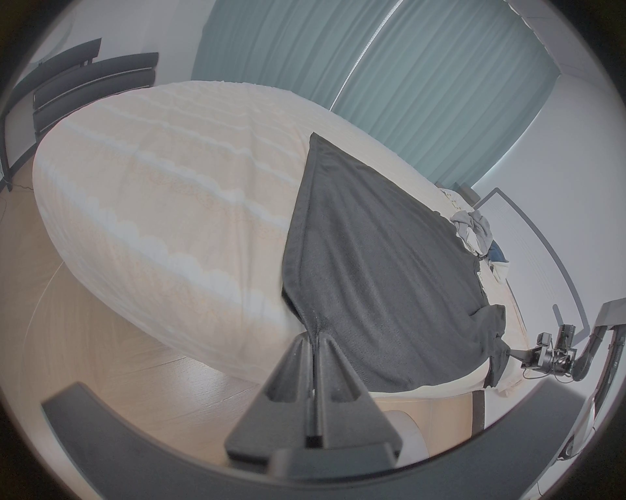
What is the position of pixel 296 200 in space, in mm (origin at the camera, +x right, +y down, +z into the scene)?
(-17, -54, 179)

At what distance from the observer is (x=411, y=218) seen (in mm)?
298

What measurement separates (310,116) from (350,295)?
647 millimetres

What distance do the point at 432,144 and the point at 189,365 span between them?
219.5cm

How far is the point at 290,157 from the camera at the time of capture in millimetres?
238

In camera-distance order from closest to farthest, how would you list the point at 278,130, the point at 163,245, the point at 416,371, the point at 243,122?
the point at 163,245 < the point at 416,371 < the point at 243,122 < the point at 278,130

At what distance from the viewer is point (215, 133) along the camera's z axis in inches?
7.55

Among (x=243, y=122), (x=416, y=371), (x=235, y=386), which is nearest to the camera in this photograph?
(x=416, y=371)

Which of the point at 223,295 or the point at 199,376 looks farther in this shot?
the point at 199,376

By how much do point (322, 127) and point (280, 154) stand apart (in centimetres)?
34.1

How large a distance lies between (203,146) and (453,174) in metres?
2.160

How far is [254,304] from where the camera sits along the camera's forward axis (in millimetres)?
110

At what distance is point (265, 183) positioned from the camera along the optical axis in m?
0.176

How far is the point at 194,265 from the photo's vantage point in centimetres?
10.2

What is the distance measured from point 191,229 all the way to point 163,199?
4.1 centimetres

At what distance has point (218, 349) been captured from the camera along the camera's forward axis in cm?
11.5

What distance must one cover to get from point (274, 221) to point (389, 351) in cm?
15.4

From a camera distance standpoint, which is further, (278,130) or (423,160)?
(423,160)

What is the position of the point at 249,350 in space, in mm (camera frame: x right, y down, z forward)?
(-47, 75, 110)

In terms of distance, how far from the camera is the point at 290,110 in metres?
0.448

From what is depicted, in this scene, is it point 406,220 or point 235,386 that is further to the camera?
point 235,386

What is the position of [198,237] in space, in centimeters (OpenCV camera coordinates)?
(-8.5, -1.0, 11.1)

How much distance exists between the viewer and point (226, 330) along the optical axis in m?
0.105
